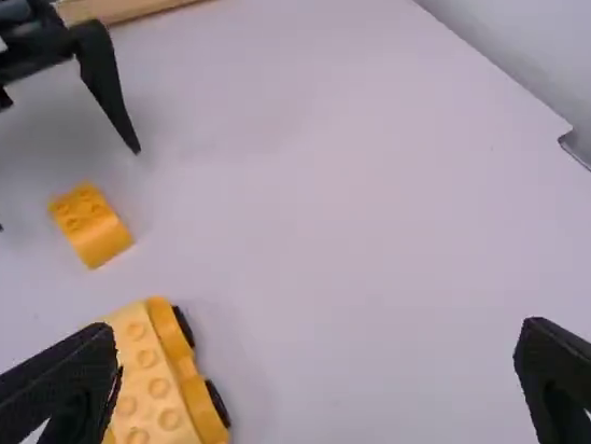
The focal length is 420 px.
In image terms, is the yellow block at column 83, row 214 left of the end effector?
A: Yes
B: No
A
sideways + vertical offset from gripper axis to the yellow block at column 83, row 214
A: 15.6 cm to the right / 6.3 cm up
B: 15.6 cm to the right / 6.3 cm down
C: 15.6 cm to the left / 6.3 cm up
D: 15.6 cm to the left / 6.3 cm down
D
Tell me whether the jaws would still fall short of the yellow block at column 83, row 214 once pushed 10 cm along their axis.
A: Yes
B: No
A
